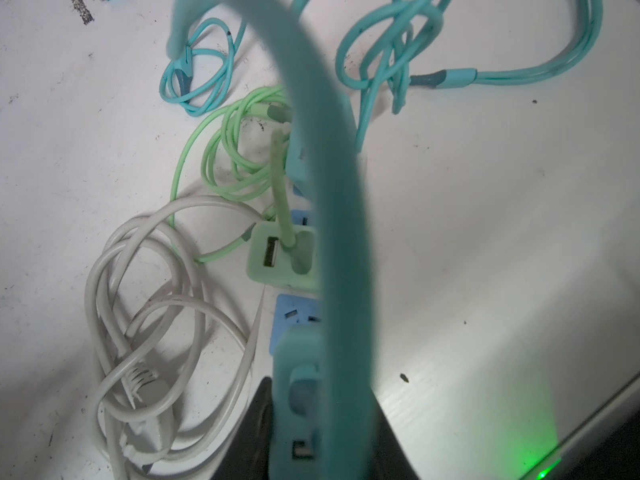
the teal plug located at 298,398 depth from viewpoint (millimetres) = 75
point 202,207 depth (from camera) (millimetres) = 204
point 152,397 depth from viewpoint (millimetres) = 170
